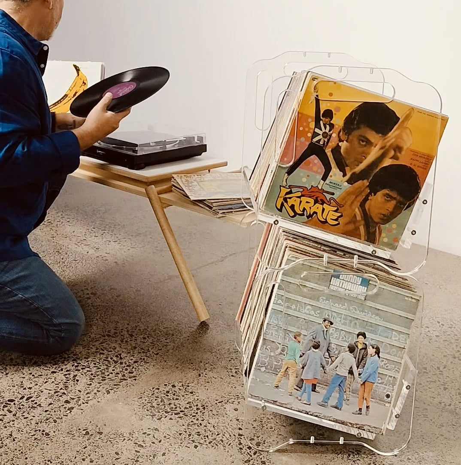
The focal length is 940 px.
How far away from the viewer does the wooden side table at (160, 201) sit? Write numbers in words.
Two hundred sixty-six centimetres.

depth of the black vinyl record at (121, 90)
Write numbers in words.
Two hundred sixty centimetres.

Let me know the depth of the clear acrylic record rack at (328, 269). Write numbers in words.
Two hundred seven centimetres.

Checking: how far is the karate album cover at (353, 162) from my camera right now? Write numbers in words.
Two hundred two centimetres.

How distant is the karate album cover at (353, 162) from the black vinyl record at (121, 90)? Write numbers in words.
Eighty-five centimetres.

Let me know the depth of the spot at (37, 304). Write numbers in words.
Two hundred fifty centimetres.

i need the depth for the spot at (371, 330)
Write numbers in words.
Two hundred eight centimetres.

